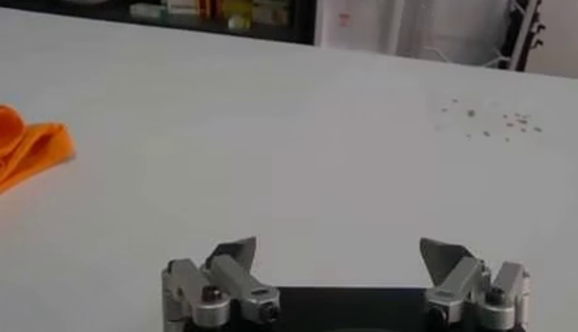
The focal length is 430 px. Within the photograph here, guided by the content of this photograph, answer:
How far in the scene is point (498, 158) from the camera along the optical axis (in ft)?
1.265

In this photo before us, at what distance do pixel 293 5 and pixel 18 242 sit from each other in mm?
1638

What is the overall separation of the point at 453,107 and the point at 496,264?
9.08 inches

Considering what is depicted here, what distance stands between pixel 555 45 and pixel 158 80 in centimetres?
180.0

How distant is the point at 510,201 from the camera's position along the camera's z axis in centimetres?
33.4

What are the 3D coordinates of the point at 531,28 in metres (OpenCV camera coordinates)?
(0.940, -0.533, 1.566)

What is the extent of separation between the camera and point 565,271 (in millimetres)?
276

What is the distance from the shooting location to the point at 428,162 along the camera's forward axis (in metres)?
0.376

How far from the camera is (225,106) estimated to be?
17.74 inches

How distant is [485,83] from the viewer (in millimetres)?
528

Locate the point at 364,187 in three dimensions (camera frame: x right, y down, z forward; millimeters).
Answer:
(61, 17, 345)

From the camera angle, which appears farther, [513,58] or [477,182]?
[513,58]

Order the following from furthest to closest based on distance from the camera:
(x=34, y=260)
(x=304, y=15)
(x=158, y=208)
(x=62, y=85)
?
(x=304, y=15) → (x=62, y=85) → (x=158, y=208) → (x=34, y=260)

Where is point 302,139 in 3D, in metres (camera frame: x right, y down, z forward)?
(0.014, -0.026, 0.404)

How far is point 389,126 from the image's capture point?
1.403ft

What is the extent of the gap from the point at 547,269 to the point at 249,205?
0.694 ft

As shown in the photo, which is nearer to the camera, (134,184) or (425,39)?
(134,184)

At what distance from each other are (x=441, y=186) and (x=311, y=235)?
0.126m

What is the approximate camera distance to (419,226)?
0.309 metres

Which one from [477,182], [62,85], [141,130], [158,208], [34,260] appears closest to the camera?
[34,260]

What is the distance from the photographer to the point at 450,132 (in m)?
0.421

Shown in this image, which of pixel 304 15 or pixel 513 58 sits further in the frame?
pixel 304 15

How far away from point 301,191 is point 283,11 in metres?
1.556
